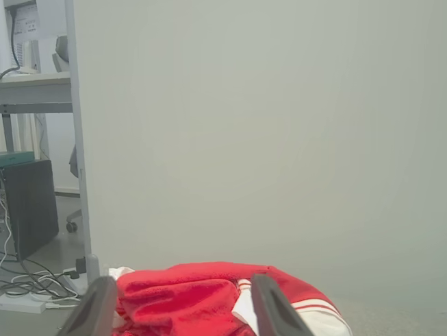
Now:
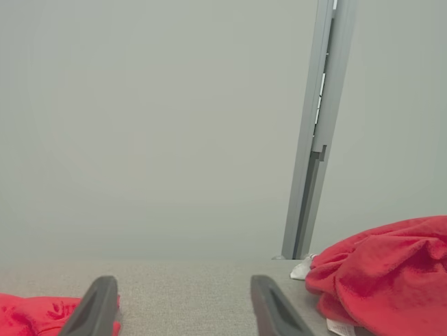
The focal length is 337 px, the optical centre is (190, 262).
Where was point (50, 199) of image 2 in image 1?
[217, 228]
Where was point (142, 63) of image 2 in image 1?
[322, 113]
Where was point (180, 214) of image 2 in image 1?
[338, 255]
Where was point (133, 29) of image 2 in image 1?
[319, 83]
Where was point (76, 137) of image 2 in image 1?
[250, 176]
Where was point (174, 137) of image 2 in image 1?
[344, 180]
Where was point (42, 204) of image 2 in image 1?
[210, 231]
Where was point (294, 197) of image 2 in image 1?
out of view
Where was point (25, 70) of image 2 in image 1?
[217, 119]
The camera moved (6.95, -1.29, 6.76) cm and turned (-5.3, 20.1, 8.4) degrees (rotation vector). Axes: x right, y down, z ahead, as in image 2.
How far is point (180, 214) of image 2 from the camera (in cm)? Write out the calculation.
In image 1: (338, 255)
Lens distortion: small
With the camera's turn undone = (338, 255) rotated by (5.3, -20.1, -8.4) degrees = (208, 214)
Disparity in x = 208 − 180 = 28 px
Pixels from centre = 208 − 190 = 18 px
Depth = (focal length × move right − pixels from centre × move ahead) ÷ disparity = (337 × 6.95 − 18 × 6.76) ÷ 28 = (2342.15 − 121.68) ÷ 28 = 2220.47 ÷ 28 = 79.3 cm
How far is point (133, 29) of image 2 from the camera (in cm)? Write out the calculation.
In image 1: (319, 83)
Lens distortion: too large to triangulate
Depth by eye ≈ 62.9 cm
